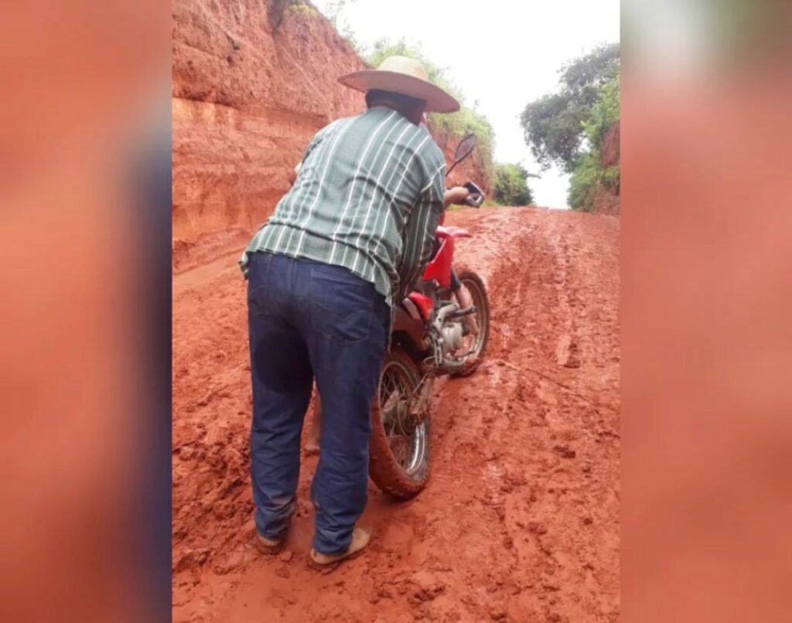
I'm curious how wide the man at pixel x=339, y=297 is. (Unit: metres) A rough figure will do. 0.5 m.
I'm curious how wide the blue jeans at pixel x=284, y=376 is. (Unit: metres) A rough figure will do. 0.4 m.
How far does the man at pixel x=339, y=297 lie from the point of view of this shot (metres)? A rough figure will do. 2.6 m.
